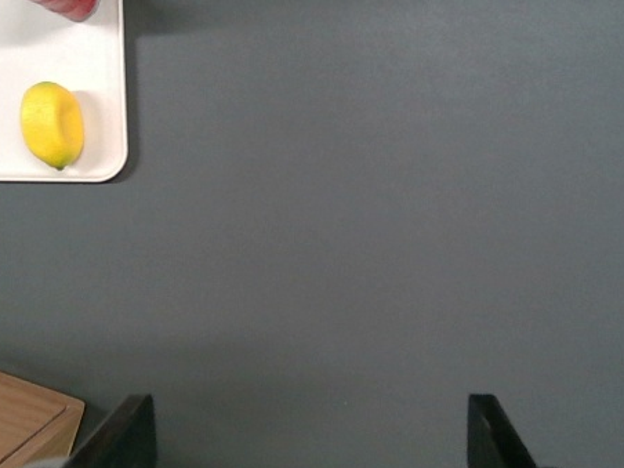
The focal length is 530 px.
lens-to-pixel <108, 434> distance: 5 inches
depth gap pixel <512, 196> vs pixel <123, 431>: 17 inches
pixel <51, 327> depth estimate: 24 inches
Euclidean distance pixel <108, 434> to pixel <517, 327>: 21 inches
camera depth of pixel <517, 327>: 23 inches
pixel <24, 31> camera range: 22 inches
camera-to-pixel <262, 170> distance: 22 inches
straight-line distance pixel <262, 170> to pixel <512, 196>: 10 inches
